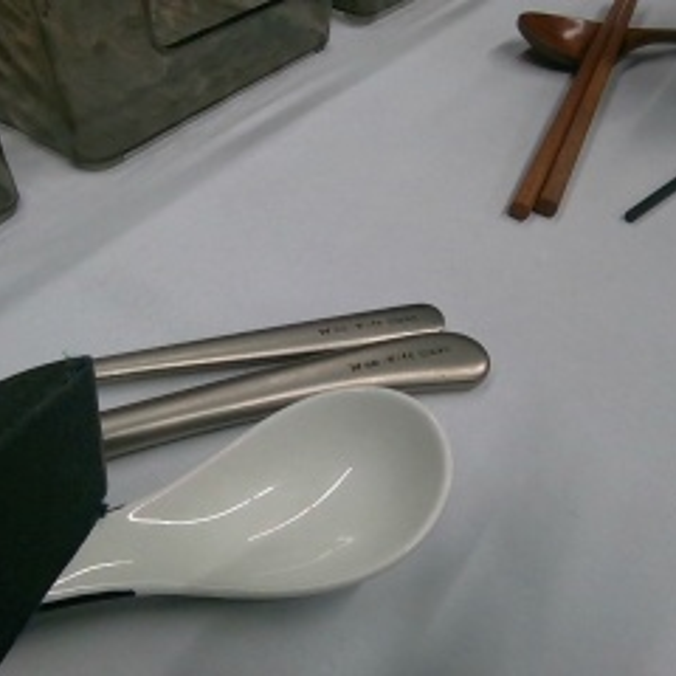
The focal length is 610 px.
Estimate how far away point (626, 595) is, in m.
0.135
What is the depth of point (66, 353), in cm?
16.4
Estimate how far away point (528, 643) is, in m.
0.126
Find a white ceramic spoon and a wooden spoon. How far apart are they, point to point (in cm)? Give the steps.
White ceramic spoon: pixel (299, 514), depth ≈ 13.0 cm
Wooden spoon: pixel (556, 35), depth ≈ 29.5 cm
Difference across the image ≈ 21.6 cm
Depth difference = 29.5 - 13.0 = 16.5 cm
Distance = √(difference across the image² + depth difference²) = √(21.6² + 16.5²) = 27.2 cm
